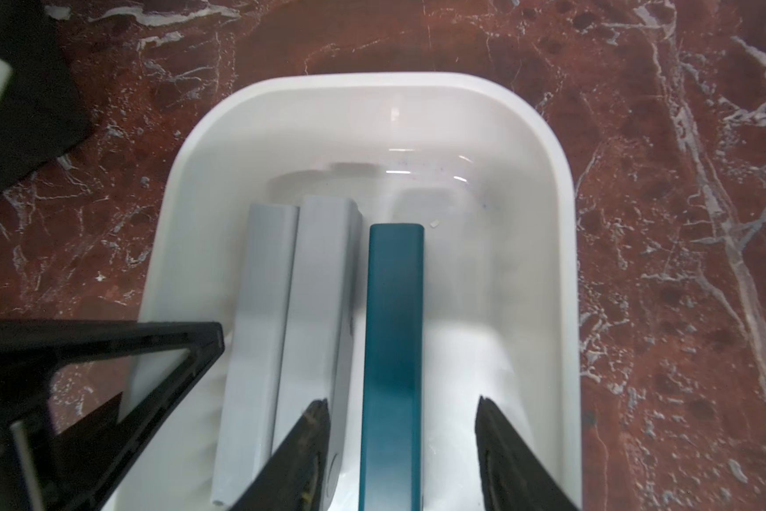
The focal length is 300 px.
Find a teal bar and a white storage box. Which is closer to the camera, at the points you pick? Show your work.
Teal bar: pixel (391, 438), depth ≈ 13.0 cm
White storage box: pixel (443, 155), depth ≈ 17.8 cm
Compare the depths: 13.0 < 17.8
Closer to the camera: teal bar
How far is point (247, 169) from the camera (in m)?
0.164
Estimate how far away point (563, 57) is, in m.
0.186
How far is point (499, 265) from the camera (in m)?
0.169
